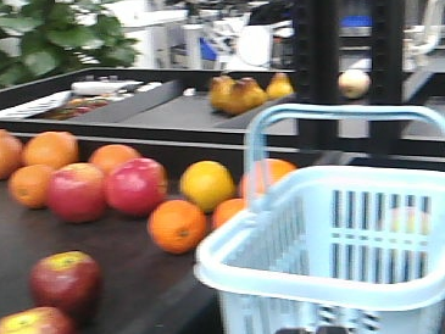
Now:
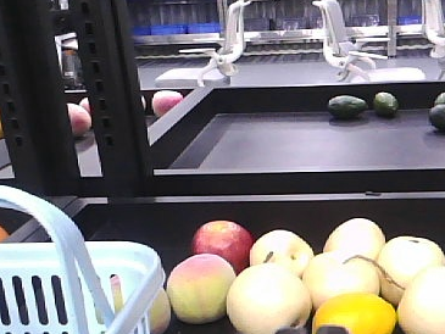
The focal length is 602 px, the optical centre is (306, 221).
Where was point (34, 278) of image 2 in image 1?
[364, 193]
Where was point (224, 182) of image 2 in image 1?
out of view
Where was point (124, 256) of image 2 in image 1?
[438, 182]
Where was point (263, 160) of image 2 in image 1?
out of view
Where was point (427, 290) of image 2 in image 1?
out of view
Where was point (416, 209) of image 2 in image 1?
out of view
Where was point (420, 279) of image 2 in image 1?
out of view
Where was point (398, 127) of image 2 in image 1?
out of view
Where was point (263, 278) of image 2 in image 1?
out of view
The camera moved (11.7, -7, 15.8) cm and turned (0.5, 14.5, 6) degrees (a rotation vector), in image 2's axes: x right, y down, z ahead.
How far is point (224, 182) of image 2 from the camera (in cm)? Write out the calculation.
In image 1: out of view, so can't triangulate
Depth by eye ~ 91.6 cm
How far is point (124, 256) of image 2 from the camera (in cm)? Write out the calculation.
In image 1: (438, 182)
Lens distortion: small
Corrected for the turn = (438, 182) rotated by (-0.5, -14.5, -6) degrees = (279, 183)
Parallax in x = 279 - 124 = 155 px
Pixels from centre = 279 - 306 = -27 px
Depth = (focal length * move right - pixels from centre * move ahead) / parallax = (602 * 11.7 - (-27) * 15.8) / 155 = (7043.4 - (-426.6)) / 155 = 7470 / 155 = 48.2 cm
